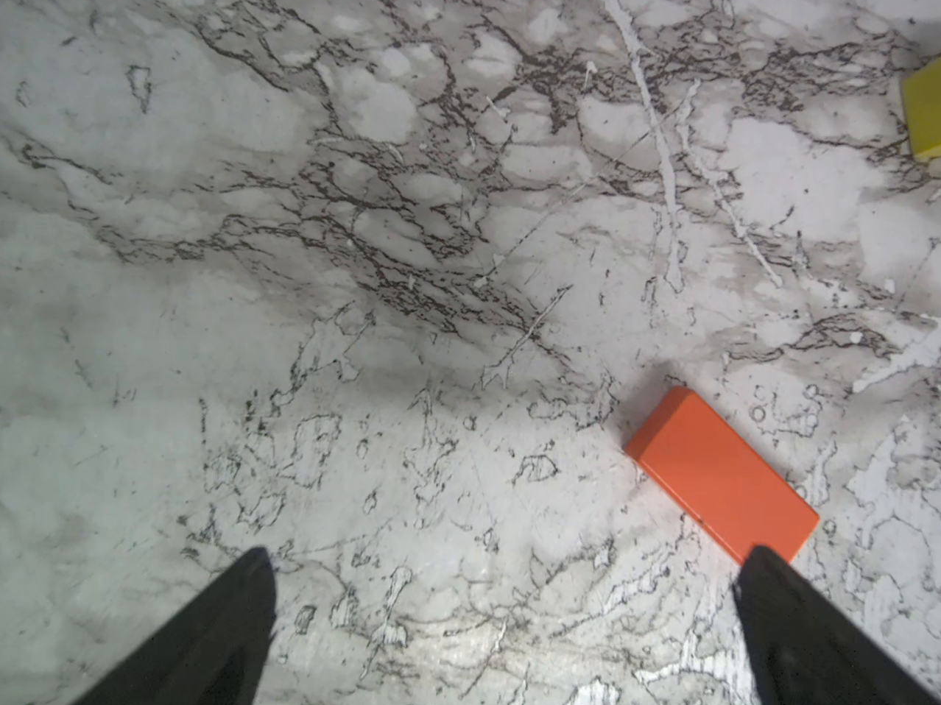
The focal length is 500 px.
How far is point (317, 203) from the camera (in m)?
0.175
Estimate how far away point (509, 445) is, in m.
0.175
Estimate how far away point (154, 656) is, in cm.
6.6
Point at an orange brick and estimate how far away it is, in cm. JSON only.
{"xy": [721, 474], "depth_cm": 16.6}
